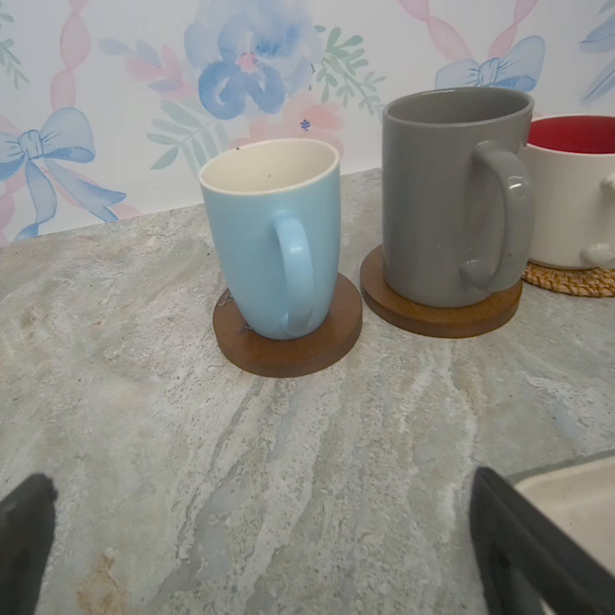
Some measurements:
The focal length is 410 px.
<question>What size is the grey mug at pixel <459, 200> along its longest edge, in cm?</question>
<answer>The estimated length of the grey mug at pixel <459, 200> is 13.6 cm.</answer>
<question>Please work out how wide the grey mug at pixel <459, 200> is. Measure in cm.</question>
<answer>In reality, the grey mug at pixel <459, 200> is 8.6 cm wide.</answer>
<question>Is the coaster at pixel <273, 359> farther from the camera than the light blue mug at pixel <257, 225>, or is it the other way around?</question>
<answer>Of the coaster at pixel <273, 359> and the light blue mug at pixel <257, 225>, the one sitting further away is the coaster.</answer>
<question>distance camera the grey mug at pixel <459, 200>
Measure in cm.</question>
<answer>Along the camera's viewing axis, the grey mug at pixel <459, 200> is 23.0 cm out.</answer>
